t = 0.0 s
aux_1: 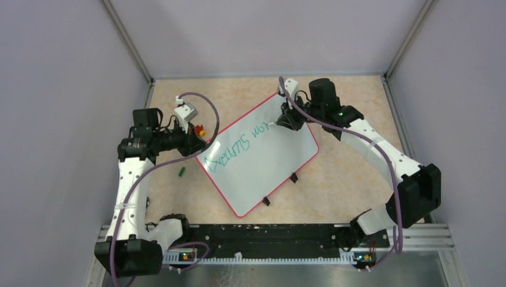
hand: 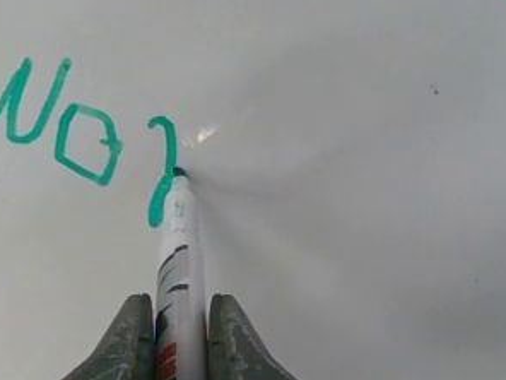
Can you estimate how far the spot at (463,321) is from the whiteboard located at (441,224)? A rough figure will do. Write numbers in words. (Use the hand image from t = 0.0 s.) twenty-eight millimetres
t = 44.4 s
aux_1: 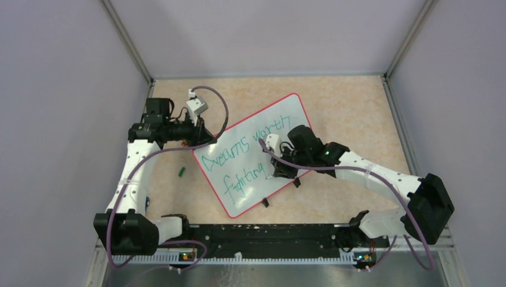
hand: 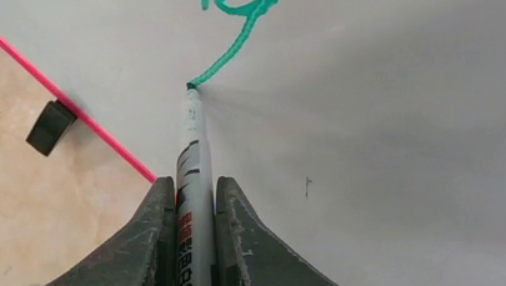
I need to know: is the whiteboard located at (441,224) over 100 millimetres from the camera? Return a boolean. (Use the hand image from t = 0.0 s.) true
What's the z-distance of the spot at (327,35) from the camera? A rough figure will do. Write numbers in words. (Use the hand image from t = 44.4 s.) one hundred fifty-one millimetres
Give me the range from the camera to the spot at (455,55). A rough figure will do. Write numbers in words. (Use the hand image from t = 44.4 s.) one hundred thirty-five millimetres
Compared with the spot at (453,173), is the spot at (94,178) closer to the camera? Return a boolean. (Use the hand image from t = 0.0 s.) false
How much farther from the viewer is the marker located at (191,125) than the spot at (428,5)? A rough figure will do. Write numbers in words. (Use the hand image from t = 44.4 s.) thirty-seven millimetres
